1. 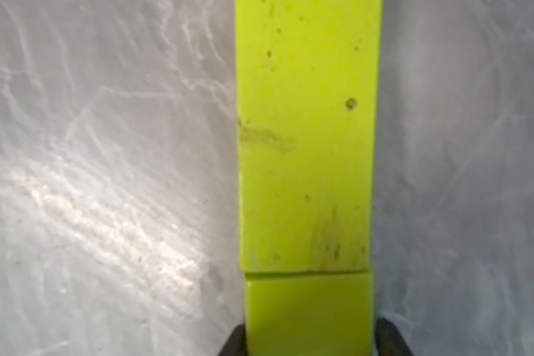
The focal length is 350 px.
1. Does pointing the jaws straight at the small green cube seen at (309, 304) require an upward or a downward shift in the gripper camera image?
Move up in the image.
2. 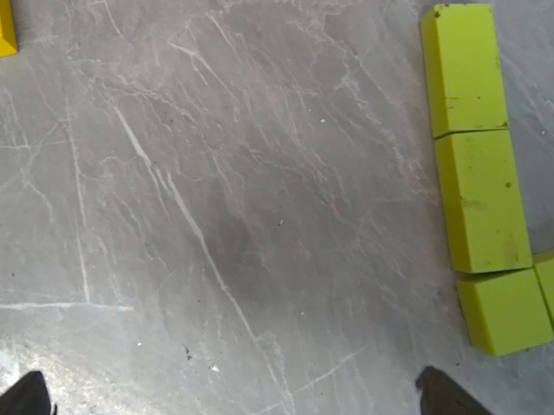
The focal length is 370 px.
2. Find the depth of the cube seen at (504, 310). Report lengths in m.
About 0.166 metres.
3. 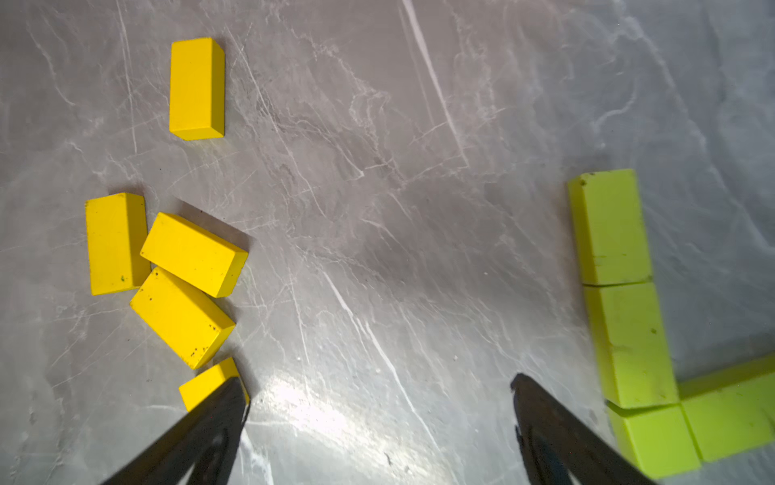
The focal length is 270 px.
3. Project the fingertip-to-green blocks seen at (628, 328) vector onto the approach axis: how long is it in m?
Around 0.051 metres forward.
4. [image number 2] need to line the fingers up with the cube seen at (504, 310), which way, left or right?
I'd say right.
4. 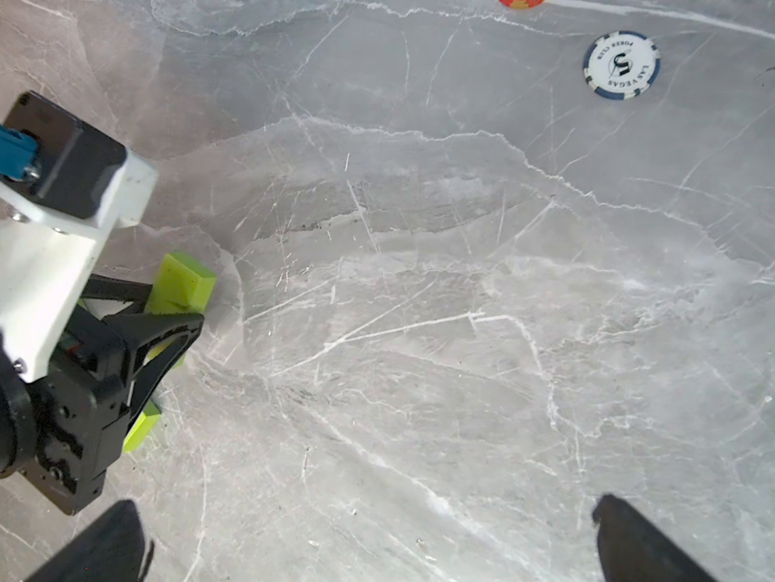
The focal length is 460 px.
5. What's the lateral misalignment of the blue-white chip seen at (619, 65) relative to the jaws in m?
It's 0.145 metres to the right.
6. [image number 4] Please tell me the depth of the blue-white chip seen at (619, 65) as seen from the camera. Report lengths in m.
Close to 0.270 metres.
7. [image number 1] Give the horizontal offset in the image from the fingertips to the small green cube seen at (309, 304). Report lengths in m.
Estimate: 0.002 metres to the left.
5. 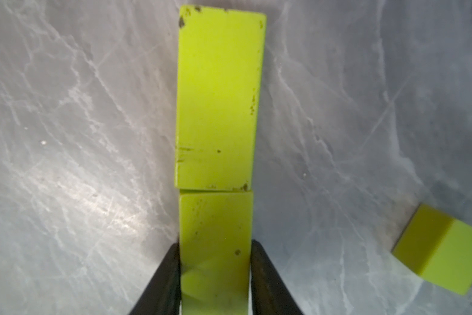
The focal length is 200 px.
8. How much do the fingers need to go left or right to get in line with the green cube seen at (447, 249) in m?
Just about 0.106 metres to the right.
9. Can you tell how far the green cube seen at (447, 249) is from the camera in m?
It's 0.093 metres away.
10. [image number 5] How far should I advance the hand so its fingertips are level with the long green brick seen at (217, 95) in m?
0.011 metres in the pointing direction.
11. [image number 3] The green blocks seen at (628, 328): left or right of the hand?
I'm going with right.
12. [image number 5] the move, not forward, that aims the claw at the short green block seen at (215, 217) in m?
Move the gripper 0.001 metres to the left and 0.025 metres up.
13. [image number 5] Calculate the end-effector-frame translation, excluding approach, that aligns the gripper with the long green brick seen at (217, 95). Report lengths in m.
Shift 0.000 metres to the left and 0.067 metres up.
